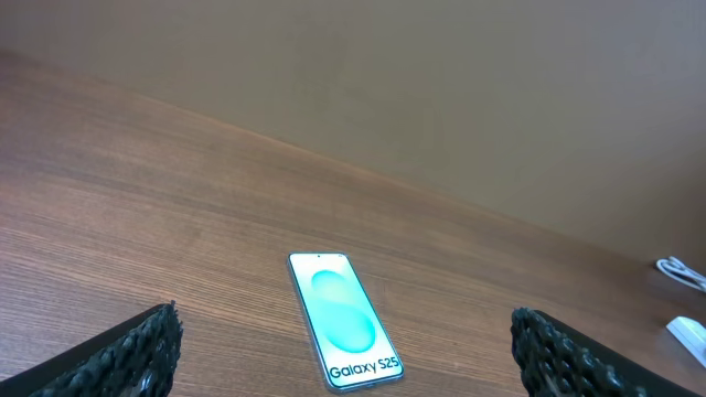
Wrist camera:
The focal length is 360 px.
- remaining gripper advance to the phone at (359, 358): 133 mm
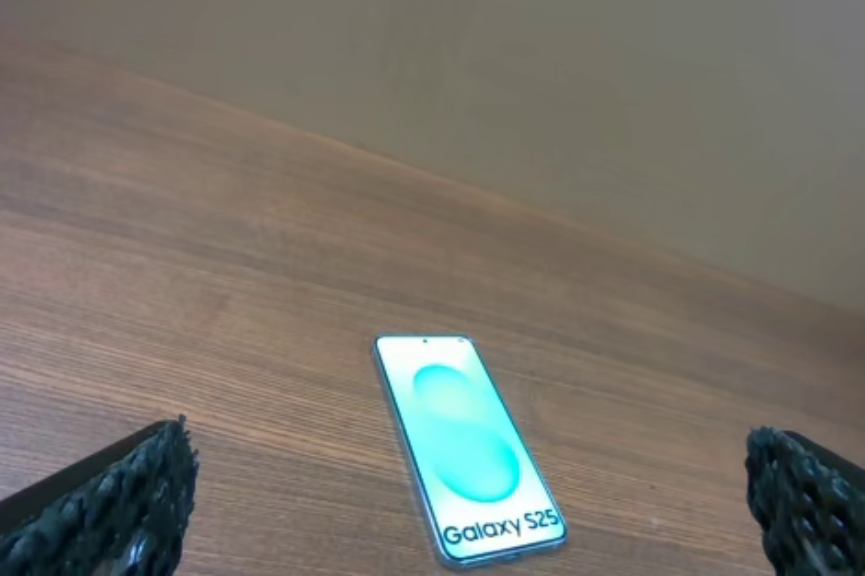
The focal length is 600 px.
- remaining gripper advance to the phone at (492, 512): 133 mm
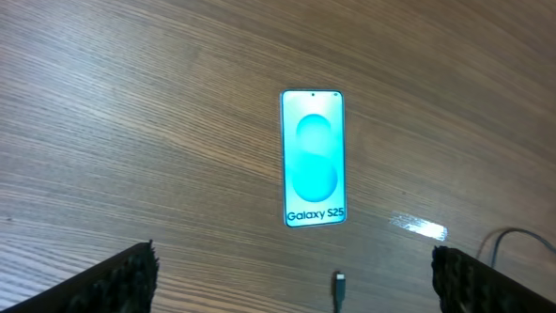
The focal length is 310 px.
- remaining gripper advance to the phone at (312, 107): 242 mm
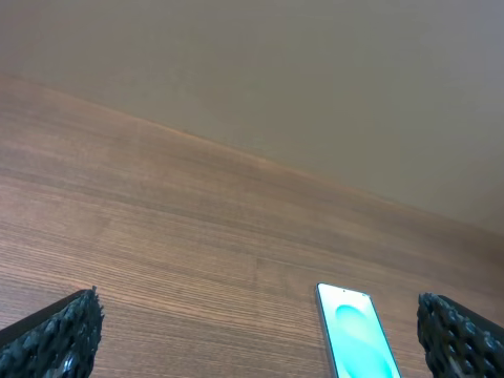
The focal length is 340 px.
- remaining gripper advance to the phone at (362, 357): 146 mm
